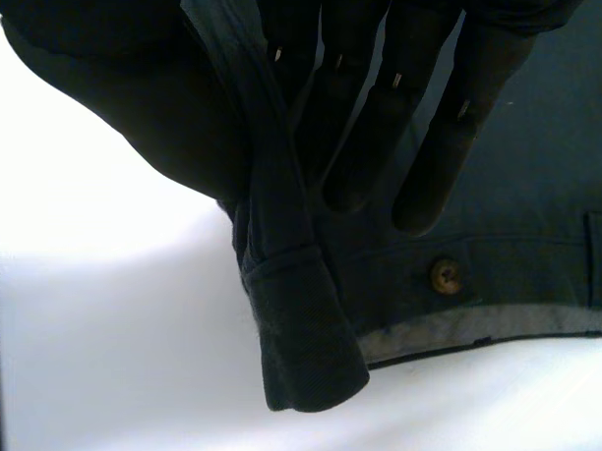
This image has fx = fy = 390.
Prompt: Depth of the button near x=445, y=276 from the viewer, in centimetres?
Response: About 21.5 cm

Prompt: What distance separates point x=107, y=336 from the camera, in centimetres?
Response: About 20.9 cm

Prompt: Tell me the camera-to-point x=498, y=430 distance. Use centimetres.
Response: About 20.2 cm

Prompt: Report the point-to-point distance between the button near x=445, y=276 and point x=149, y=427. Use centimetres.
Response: About 17.9 cm

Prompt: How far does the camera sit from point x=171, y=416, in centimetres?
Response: About 20.4 cm

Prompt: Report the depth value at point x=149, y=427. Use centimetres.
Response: About 20.3 cm

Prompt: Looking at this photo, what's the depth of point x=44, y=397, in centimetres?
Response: About 20.3 cm

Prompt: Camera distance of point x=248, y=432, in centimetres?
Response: About 20.1 cm

